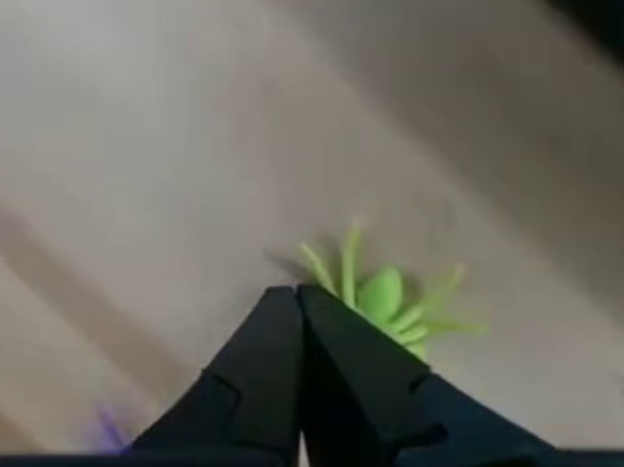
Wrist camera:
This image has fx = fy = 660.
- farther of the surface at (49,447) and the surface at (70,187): the surface at (49,447)
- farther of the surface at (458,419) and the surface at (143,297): the surface at (143,297)
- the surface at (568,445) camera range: 11.1 cm
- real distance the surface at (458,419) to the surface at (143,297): 6.6 cm
